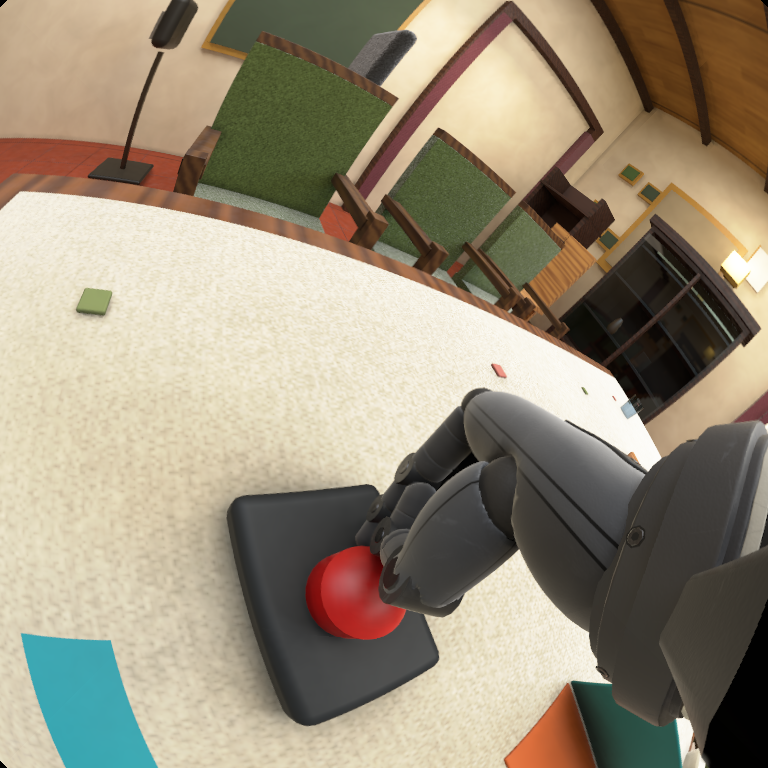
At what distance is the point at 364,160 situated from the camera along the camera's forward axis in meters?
2.57

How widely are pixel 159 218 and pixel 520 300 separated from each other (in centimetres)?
144.4

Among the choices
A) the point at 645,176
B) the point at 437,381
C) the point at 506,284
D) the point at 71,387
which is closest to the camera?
the point at 71,387

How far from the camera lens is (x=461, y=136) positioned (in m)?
2.56

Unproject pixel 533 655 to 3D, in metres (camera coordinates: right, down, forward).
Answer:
(0.124, 0.225, 0.181)

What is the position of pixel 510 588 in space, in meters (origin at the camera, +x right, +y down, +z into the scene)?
(0.105, 0.170, 0.218)

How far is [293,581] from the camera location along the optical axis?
0.12 metres

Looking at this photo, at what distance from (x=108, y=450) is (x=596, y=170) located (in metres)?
5.12

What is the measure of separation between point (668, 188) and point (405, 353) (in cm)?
447.3

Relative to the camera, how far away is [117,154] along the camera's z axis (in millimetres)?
1434

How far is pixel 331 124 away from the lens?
832 millimetres

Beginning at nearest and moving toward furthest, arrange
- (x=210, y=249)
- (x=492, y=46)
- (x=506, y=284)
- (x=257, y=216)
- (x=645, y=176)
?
1. (x=210, y=249)
2. (x=257, y=216)
3. (x=506, y=284)
4. (x=492, y=46)
5. (x=645, y=176)

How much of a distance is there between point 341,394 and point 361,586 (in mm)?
157

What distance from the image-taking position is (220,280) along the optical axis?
248 mm

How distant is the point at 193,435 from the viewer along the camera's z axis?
0.16 metres

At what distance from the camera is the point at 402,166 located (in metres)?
2.73

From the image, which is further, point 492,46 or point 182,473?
point 492,46

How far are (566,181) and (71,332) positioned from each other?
3748mm

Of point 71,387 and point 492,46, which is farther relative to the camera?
point 492,46

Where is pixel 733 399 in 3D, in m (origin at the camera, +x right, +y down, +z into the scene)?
(3.505, 0.155, 1.880)

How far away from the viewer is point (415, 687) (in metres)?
0.13

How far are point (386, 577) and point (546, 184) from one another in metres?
3.46

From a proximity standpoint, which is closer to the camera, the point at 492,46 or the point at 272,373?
the point at 272,373
